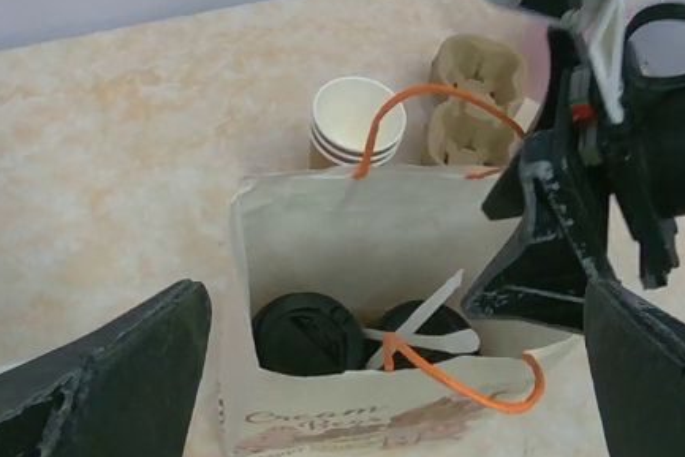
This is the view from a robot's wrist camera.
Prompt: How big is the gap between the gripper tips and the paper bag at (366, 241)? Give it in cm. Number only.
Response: 34.3

